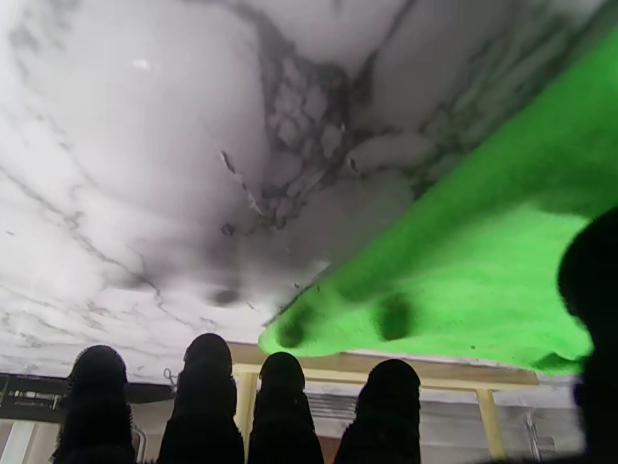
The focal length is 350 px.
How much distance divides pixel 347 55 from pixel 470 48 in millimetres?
23

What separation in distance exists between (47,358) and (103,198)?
29.3 centimetres

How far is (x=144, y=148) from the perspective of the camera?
86 mm

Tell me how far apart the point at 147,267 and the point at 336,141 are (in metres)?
0.102

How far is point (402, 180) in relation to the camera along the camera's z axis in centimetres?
10.2

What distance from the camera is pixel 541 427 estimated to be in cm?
84.6

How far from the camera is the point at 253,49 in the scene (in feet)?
0.215

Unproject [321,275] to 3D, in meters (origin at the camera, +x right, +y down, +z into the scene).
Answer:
(0.005, 0.019, 0.151)

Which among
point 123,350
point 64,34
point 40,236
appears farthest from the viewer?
point 123,350

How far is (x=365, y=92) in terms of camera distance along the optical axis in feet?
0.249

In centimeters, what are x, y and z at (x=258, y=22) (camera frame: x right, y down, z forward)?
(-0.9, -3.7, 6.2)

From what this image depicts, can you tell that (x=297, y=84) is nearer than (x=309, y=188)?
Yes

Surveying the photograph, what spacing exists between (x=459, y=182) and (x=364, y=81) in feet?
0.117

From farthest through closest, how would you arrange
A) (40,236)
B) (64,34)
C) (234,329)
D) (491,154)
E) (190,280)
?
1. (234,329)
2. (190,280)
3. (40,236)
4. (491,154)
5. (64,34)

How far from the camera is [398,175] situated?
0.329ft

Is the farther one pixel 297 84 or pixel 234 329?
pixel 234 329

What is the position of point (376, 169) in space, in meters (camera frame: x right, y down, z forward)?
(0.018, -0.017, 0.097)

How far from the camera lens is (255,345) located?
0.259 metres

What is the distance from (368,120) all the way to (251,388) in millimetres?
254

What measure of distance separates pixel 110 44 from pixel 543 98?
0.289 ft

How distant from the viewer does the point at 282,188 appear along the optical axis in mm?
102

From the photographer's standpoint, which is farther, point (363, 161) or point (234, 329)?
point (234, 329)

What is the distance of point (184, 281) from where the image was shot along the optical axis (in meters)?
0.158
